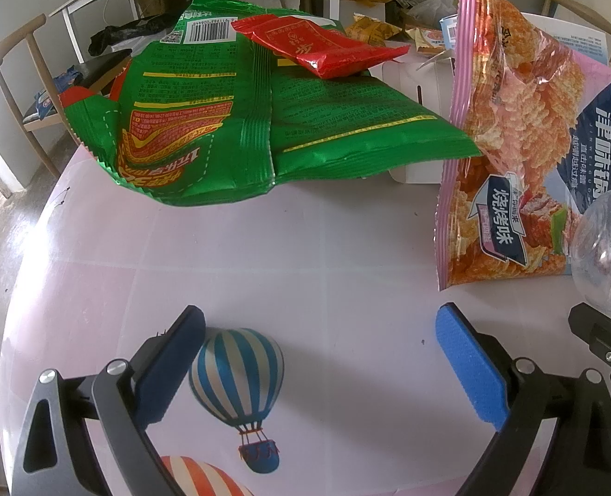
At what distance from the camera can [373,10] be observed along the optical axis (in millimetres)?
1241

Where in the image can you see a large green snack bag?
[250, 120]

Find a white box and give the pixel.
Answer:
[417,74]

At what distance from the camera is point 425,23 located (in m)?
1.07

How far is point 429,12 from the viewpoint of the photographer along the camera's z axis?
1.00 meters

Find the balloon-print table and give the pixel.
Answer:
(273, 236)

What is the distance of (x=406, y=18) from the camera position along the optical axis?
1179 mm

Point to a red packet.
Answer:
(319, 46)

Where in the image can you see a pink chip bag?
(528,144)

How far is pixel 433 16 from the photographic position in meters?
0.99
